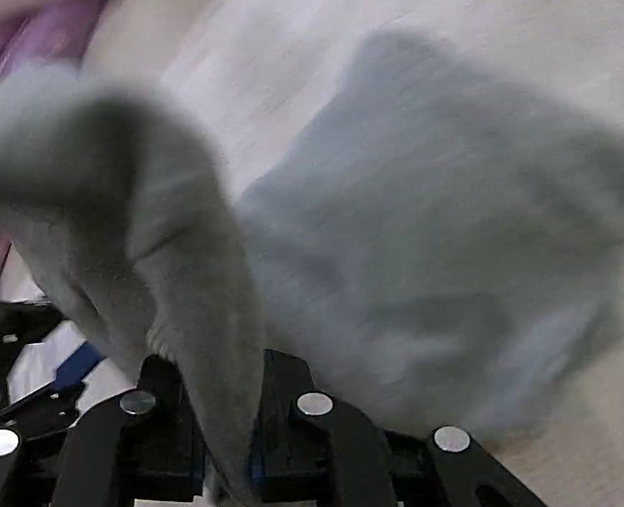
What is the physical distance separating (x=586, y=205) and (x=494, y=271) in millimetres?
59

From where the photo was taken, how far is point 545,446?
0.181 meters

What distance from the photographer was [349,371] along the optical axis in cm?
20.7

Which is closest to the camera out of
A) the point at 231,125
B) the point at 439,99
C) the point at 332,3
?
the point at 439,99

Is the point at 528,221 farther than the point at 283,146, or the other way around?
the point at 283,146

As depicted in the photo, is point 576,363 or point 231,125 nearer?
point 576,363

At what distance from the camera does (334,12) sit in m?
0.304

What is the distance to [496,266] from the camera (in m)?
0.205

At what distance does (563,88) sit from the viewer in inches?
8.37

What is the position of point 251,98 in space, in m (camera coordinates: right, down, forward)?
(-0.049, -0.134, 0.363)

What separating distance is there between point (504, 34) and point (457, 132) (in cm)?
7.8

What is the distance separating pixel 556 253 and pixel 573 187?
3.3 cm

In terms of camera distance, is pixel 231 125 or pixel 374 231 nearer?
pixel 374 231

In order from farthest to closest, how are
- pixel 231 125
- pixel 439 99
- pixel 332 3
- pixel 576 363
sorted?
pixel 231 125, pixel 332 3, pixel 439 99, pixel 576 363

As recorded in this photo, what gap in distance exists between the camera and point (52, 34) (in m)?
0.580

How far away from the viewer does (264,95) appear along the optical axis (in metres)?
0.353

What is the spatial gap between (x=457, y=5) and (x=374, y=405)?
0.790 feet

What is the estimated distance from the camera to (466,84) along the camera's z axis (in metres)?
0.229

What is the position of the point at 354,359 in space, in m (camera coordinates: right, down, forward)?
(0.022, 0.050, 0.208)

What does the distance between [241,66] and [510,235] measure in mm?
278

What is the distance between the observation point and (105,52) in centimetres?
56.3

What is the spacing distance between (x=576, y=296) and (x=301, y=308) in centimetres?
13.9

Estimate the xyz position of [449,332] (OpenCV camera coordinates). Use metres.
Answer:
(0.067, 0.038, 0.206)
